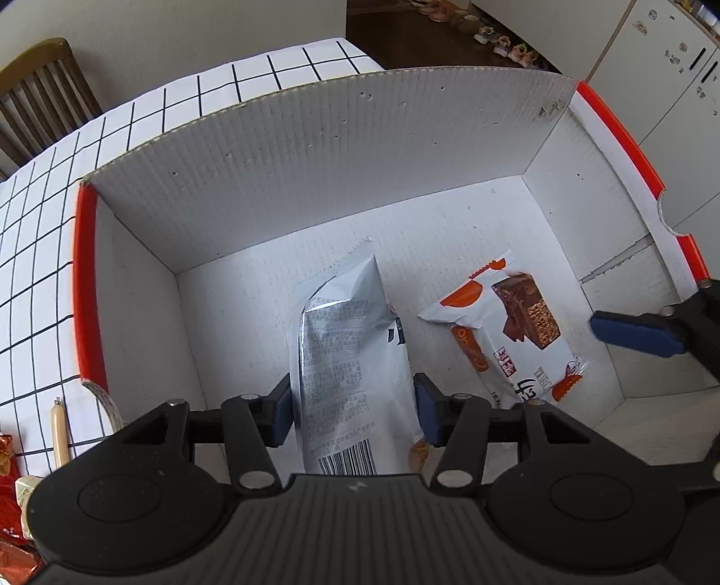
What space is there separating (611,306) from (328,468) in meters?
0.21

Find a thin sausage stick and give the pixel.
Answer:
(59,432)

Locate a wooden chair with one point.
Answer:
(40, 90)

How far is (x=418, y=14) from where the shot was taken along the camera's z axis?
1612 millimetres

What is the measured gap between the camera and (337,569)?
3.8 centimetres

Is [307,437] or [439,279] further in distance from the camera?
[439,279]

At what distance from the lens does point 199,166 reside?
12.9cm

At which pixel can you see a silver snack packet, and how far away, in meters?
(351,341), 0.131 meters

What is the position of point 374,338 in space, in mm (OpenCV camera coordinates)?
(7, 15, 133)

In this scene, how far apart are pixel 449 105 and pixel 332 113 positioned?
6.3 cm

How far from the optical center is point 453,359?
0.19 metres

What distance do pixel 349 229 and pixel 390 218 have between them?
29 mm

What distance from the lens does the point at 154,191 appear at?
5.02 inches

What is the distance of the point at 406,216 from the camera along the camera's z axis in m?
0.22

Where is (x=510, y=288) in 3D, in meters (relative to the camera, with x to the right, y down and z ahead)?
(0.087, -0.007, 0.176)

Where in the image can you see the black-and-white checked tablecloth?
[45,224]

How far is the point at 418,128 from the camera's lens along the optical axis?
0.16m

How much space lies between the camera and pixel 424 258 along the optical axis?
21.0 cm

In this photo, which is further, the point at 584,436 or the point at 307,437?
the point at 307,437

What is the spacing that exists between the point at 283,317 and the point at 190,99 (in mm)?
242

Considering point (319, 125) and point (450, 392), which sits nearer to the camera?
point (319, 125)

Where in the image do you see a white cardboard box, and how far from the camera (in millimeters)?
(314, 157), 155 millimeters
